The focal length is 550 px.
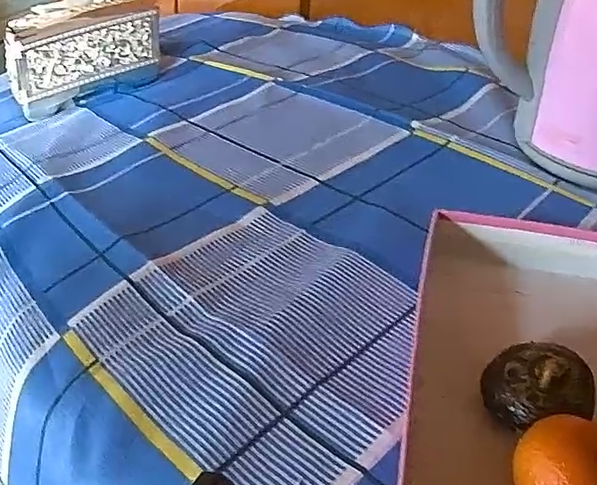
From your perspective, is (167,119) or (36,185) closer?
(36,185)

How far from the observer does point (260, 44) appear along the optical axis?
67.3 cm

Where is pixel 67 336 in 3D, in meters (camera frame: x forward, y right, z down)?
(0.270, -0.125, 0.044)

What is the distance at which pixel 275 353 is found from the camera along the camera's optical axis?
9.71 inches

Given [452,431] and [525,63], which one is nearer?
[452,431]

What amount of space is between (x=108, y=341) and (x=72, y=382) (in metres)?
0.028

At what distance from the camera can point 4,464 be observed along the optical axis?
259mm

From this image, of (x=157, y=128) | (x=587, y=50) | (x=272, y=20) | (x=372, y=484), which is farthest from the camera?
(x=272, y=20)

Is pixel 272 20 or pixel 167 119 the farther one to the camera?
pixel 272 20

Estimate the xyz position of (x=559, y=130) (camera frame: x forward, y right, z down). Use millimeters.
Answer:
(363, 185, -87)

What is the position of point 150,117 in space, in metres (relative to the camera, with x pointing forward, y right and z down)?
(0.503, -0.146, -0.119)

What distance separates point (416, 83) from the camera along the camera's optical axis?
53.8cm

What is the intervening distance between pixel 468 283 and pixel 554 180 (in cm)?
15.5

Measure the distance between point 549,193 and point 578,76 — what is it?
0.291 feet

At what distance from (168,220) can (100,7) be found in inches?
12.75

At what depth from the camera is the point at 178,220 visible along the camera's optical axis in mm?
352

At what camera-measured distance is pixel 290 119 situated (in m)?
0.474

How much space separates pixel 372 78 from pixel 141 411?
431 millimetres

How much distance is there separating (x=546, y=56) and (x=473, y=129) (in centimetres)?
10.9

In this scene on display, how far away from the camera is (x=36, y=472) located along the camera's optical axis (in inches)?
9.38

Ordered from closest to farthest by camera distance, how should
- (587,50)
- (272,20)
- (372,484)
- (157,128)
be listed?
1. (372,484)
2. (587,50)
3. (157,128)
4. (272,20)

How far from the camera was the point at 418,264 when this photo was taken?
0.302m

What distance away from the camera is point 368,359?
247mm
